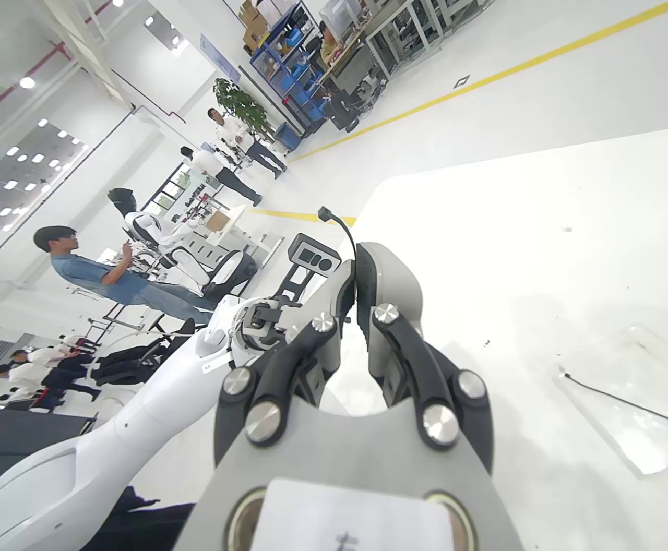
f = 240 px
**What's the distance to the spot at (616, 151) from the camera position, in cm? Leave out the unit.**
36.1

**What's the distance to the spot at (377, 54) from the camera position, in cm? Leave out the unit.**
336.9

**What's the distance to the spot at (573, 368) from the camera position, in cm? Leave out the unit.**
26.6

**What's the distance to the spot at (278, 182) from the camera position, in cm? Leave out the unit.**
484.9

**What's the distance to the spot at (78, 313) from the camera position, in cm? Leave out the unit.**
363.8

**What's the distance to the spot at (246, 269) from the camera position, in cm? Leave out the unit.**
279.8

